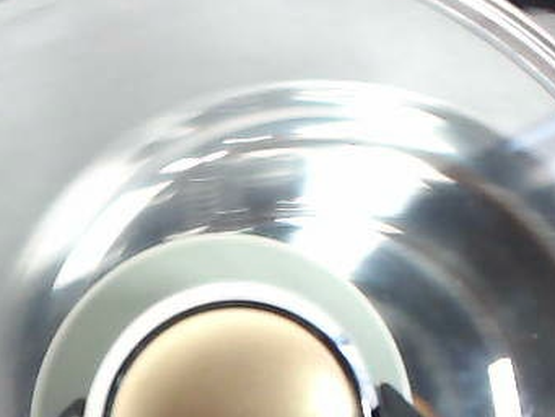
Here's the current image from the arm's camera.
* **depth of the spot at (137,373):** 10.8 cm.
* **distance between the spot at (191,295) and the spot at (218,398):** 1.6 cm.
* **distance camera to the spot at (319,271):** 13.2 cm.
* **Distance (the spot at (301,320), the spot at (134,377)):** 2.7 cm.
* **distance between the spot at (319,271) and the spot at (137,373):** 3.9 cm.
